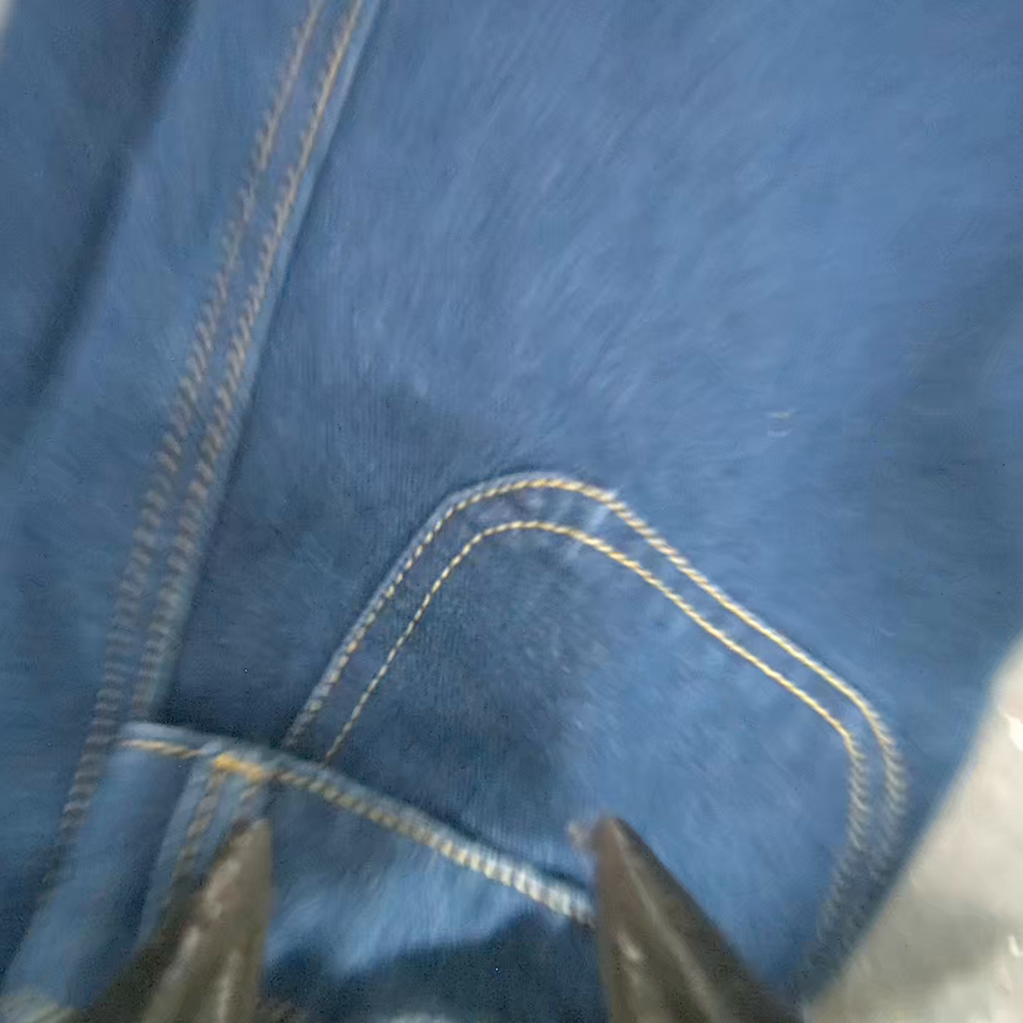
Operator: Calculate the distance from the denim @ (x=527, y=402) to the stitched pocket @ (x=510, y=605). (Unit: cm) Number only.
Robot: 4
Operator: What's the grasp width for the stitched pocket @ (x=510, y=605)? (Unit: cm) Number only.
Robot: 7
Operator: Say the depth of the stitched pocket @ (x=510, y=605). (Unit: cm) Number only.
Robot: 12
